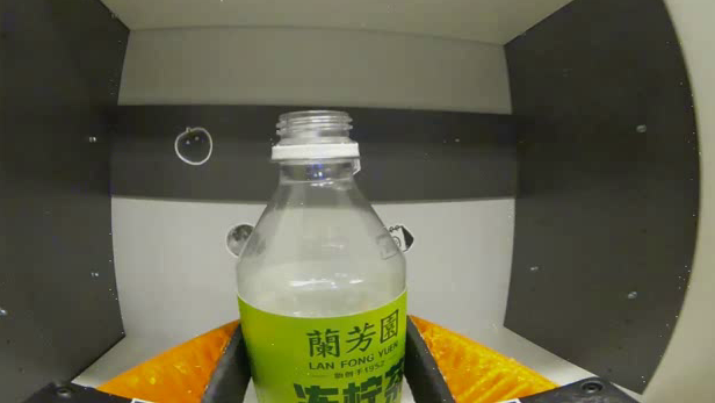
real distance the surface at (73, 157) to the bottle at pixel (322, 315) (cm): 29.5
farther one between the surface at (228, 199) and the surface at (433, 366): surface at (228, 199)
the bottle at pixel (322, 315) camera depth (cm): 10.3
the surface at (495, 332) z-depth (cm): 43.8
